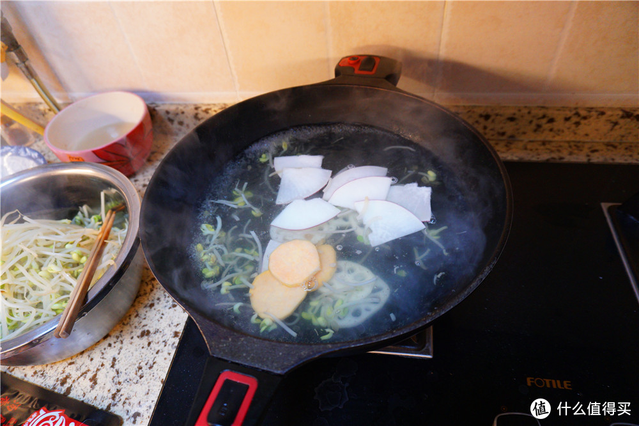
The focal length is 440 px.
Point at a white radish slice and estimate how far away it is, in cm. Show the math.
Pixel: (305, 214)
Opposite edges: (271, 222), (338, 208)
Apparent size = sqrt((338 - 271)**2 + (222 - 208)**2) = 68 px
True size ~ 6.4 cm
Distance = focal length * true size / apparent size = 440 * 6.4 / 68 = 41.4 cm
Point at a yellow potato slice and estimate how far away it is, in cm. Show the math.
Pixel: (274, 297)
Opposite edges: (248, 290), (301, 302)
Apparent size = sqrt((301 - 248)**2 + (302 - 290)**2) = 54 px
True size ~ 4.4 cm
Distance = focal length * true size / apparent size = 440 * 4.4 / 54 = 35.9 cm
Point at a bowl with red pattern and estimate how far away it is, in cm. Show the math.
Pixel: (103, 131)
Opposite edges: (44, 132), (151, 131)
Apparent size = sqrt((151 - 44)**2 + (132 - 131)**2) = 107 px
True size ~ 12.1 cm
Distance = focal length * true size / apparent size = 440 * 12.1 / 107 = 49.8 cm
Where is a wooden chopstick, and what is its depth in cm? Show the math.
Pixel: (85, 277)
Opposite edges: (59, 337), (121, 204)
Apparent size = sqrt((121 - 59)**2 + (337 - 204)**2) = 147 px
True size ~ 11.6 cm
Distance = focal length * true size / apparent size = 440 * 11.6 / 147 = 34.7 cm
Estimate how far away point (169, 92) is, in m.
0.520
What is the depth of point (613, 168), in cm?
45.9
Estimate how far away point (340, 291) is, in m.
0.368
